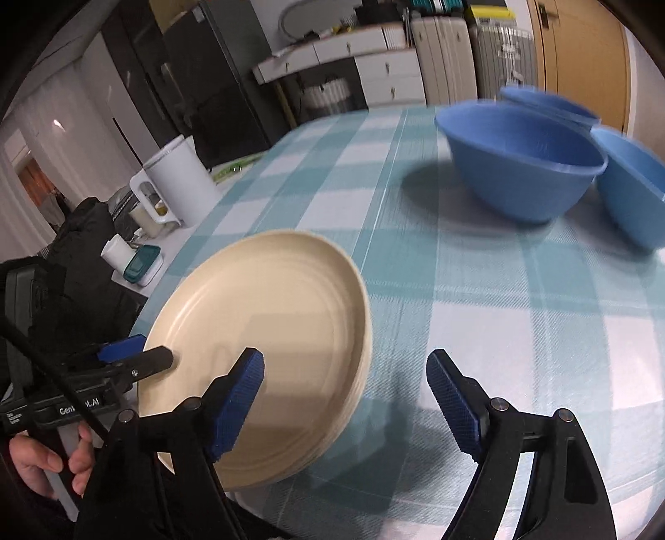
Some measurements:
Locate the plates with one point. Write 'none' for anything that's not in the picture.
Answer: (266, 332)
